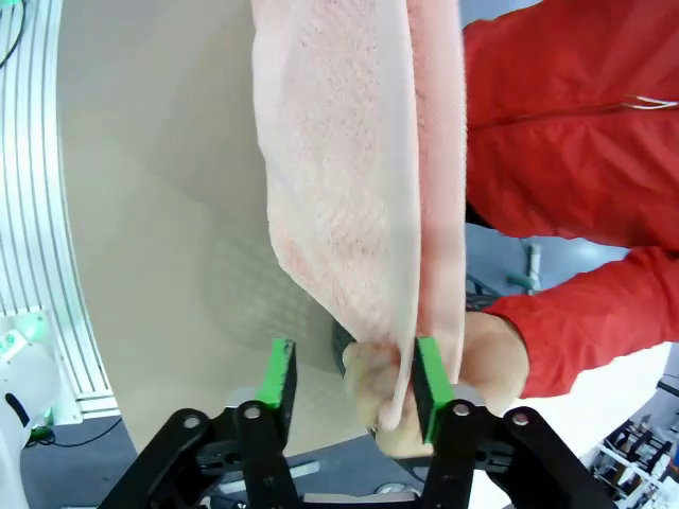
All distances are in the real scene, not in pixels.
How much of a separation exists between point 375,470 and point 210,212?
5.969 ft

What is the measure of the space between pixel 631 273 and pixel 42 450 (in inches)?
83.90

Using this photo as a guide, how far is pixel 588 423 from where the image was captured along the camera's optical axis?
1003 millimetres

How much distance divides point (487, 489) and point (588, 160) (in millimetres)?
905

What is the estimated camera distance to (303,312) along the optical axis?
573mm

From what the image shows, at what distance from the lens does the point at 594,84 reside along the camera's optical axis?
13.48 inches

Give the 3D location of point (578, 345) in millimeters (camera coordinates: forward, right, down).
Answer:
(297, 217, 76)

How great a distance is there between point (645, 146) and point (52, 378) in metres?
0.956

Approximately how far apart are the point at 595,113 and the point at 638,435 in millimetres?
3816

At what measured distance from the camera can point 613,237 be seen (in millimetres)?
432

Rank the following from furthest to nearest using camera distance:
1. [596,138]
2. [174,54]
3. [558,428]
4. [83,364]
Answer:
[558,428], [83,364], [174,54], [596,138]

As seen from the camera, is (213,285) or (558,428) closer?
(213,285)

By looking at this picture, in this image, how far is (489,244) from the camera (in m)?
1.813

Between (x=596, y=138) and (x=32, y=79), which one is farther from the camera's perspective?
(x=32, y=79)

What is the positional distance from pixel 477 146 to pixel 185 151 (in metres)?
0.438

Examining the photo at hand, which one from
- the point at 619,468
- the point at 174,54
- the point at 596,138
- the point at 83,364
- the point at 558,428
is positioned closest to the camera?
the point at 596,138

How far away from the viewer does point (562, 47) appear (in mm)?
367

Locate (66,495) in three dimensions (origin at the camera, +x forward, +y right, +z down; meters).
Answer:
(1.298, -1.382, 1.176)

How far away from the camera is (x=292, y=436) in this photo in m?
0.613

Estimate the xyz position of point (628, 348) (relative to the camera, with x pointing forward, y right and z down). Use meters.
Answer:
(0.337, 0.323, 0.097)

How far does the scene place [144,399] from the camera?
0.512m

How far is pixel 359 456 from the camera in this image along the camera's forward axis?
5.823ft
